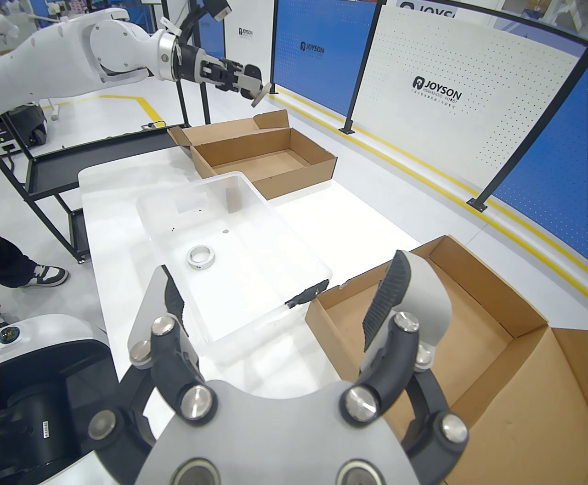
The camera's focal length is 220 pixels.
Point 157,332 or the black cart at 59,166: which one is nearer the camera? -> point 157,332
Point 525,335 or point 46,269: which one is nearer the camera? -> point 525,335
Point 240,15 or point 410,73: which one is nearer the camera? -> point 410,73
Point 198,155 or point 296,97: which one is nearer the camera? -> point 198,155
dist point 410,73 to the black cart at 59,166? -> around 2.446 m
